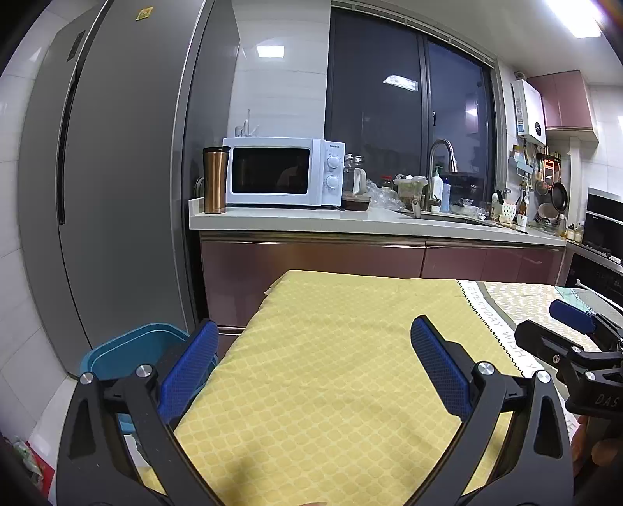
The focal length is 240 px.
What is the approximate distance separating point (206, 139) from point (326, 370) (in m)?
0.837

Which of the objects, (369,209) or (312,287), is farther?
(369,209)

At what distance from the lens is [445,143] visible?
1.009m

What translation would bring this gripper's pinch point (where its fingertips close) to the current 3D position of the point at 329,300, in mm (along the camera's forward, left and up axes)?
(248, -24, -44)

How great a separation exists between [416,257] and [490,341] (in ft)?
1.695

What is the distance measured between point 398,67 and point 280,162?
1.178 m

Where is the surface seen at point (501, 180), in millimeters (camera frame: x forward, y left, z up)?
(1441, -1512, 578)

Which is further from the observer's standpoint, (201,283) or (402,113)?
(402,113)

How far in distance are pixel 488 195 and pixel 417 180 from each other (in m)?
0.995

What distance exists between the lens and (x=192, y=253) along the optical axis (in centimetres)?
67.0

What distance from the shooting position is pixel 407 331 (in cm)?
29.9

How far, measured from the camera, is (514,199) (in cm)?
138.9

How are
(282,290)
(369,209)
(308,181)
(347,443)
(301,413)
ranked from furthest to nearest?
(369,209)
(308,181)
(282,290)
(301,413)
(347,443)

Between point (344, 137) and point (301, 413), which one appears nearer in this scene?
point (301, 413)

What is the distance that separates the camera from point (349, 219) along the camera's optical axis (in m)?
0.695

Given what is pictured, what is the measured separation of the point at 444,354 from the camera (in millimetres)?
76

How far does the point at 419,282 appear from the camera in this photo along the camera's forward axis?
456 mm

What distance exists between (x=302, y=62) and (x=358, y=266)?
110.8 centimetres

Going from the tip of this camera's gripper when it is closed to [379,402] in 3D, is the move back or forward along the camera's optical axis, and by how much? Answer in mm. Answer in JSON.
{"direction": "forward", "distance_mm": 53}

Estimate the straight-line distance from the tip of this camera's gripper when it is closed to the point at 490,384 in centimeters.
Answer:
9.7

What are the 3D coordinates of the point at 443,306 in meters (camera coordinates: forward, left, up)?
(0.369, -0.225, -0.096)

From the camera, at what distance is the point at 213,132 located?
0.802 meters

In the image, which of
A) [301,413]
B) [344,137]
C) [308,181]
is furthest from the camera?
[344,137]

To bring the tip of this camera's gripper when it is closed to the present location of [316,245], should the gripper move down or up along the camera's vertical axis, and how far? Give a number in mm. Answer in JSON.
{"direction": "up", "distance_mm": 54}

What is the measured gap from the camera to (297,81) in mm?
1024

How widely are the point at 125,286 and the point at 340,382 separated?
0.679 metres

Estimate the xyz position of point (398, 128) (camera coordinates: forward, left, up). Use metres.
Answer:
(1.295, -0.526, 0.770)
